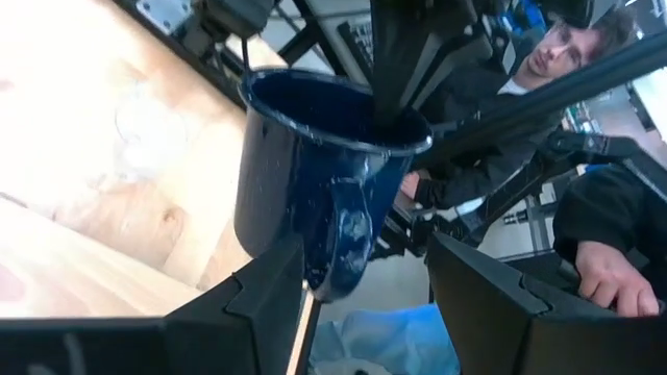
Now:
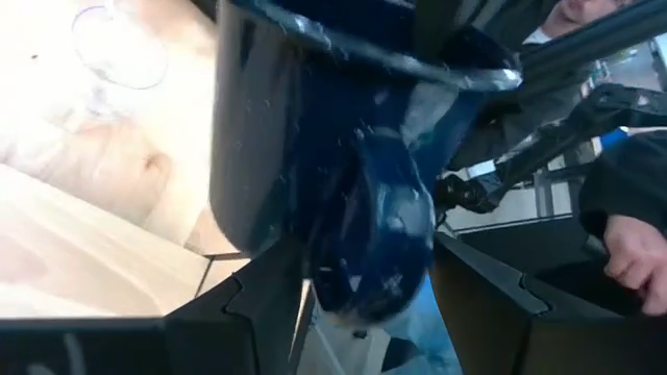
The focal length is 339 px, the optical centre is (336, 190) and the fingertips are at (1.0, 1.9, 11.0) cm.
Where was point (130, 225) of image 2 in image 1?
[152, 270]
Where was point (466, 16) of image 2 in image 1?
[406, 101]
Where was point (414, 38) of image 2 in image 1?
[372, 117]
